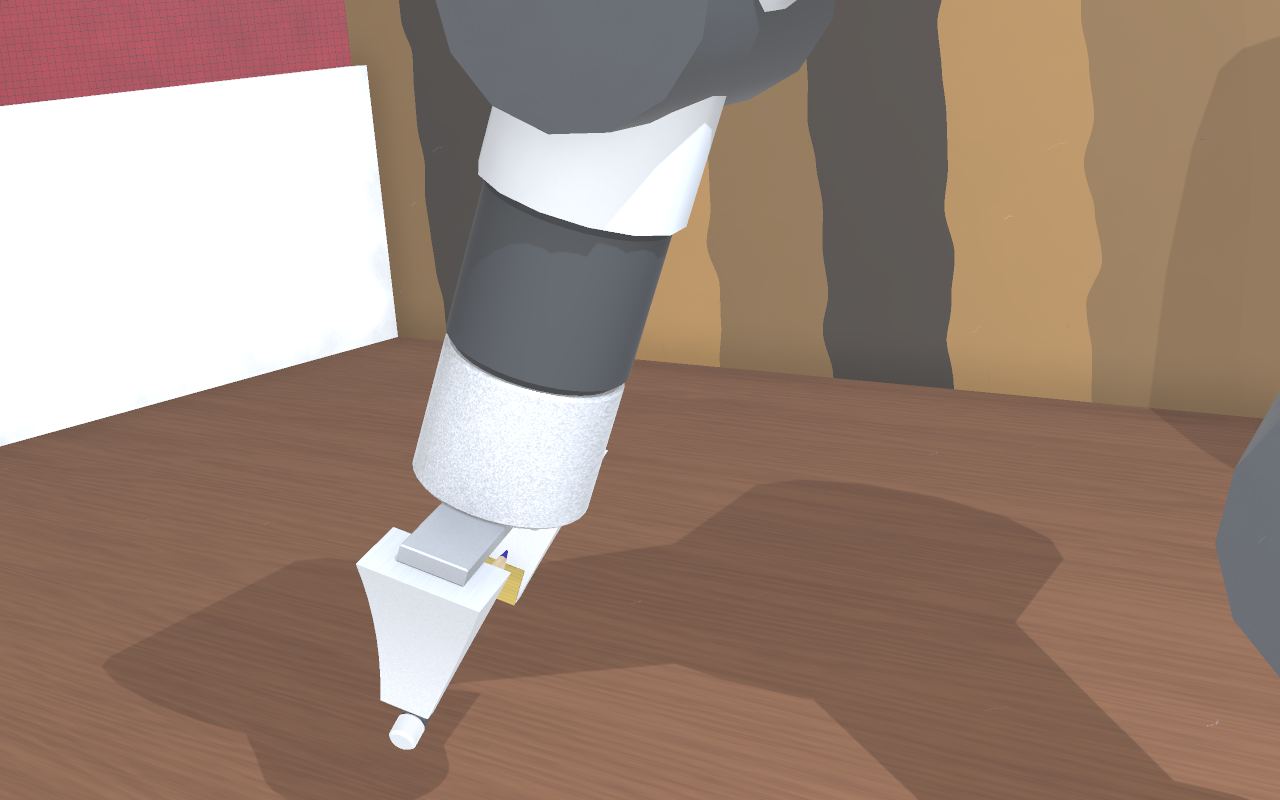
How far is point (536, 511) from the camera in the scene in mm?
538

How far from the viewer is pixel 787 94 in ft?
4.243

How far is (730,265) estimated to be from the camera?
1365 millimetres

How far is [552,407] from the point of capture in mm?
523

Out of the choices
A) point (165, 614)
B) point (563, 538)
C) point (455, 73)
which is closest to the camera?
point (165, 614)

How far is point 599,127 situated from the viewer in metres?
0.468

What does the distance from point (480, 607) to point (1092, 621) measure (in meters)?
0.399

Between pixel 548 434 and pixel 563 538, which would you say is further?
pixel 563 538

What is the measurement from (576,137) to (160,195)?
1010 millimetres

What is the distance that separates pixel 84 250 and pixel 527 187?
966 millimetres

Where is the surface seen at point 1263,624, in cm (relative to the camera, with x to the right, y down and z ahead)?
(14.9, 5.4, 41.1)

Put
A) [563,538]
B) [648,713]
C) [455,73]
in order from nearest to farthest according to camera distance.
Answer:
[648,713] → [563,538] → [455,73]

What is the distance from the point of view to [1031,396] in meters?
1.221

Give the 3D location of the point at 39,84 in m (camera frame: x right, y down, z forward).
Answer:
(-0.777, -0.408, 2.231)

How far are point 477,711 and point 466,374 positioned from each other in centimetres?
27.6

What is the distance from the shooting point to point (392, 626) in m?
0.525

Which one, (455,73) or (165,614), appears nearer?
(165,614)

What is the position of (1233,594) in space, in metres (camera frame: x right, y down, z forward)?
(0.142, 0.047, 0.413)

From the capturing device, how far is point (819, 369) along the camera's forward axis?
1.333 m

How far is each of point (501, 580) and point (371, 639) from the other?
35.6cm

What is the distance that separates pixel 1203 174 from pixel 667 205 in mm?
701

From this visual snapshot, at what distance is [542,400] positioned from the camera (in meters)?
0.522
